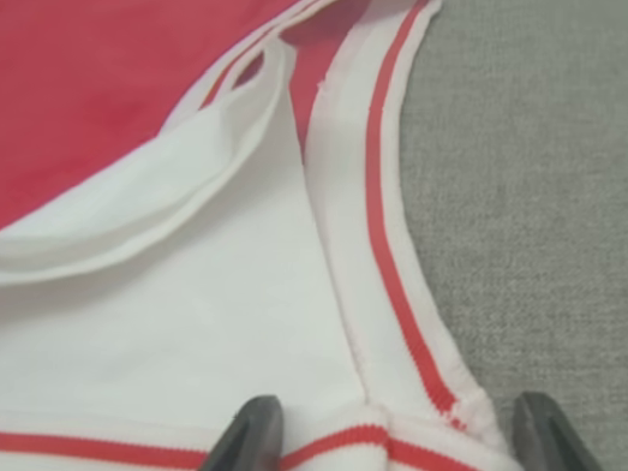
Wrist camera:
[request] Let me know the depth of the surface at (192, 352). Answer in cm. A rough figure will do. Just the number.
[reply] 11
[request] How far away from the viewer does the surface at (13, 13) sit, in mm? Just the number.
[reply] 239
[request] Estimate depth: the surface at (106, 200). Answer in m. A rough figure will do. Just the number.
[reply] 0.13
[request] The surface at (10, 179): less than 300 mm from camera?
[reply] yes
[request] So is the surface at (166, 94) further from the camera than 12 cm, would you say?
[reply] yes
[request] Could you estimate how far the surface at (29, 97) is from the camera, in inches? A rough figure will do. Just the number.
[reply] 8
